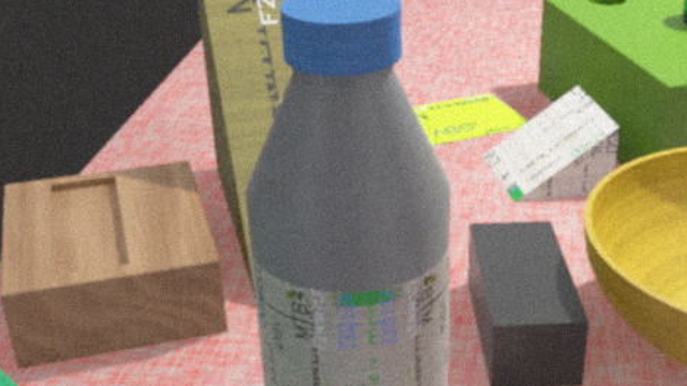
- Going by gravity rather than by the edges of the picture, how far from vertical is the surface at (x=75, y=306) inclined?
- 0 degrees
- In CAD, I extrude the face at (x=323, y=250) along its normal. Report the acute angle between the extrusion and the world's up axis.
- 90 degrees
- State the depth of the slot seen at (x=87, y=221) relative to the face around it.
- 4 millimetres
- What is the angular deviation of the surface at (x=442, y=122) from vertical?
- 90 degrees
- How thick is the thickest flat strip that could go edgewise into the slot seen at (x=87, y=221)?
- 28 millimetres
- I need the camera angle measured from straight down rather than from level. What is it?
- 63 degrees
